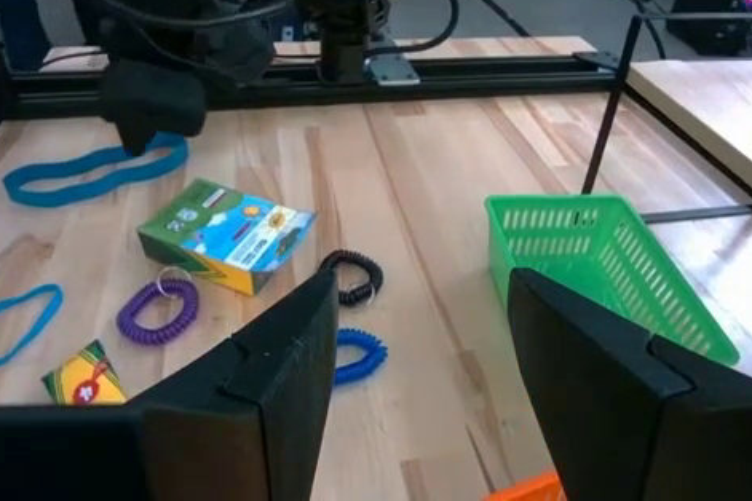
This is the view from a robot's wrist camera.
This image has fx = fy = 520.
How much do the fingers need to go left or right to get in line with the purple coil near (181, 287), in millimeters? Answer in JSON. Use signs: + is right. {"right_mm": -155}
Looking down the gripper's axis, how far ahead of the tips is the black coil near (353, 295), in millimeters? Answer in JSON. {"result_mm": 227}
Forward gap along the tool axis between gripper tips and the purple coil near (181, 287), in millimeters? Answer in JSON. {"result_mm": 224}
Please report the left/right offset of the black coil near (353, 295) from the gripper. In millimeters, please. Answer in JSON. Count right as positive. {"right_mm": -35}
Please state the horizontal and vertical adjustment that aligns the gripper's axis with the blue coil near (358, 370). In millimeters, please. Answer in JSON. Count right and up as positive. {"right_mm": -29, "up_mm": -149}
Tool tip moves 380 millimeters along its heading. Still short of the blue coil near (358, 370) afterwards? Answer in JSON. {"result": false}
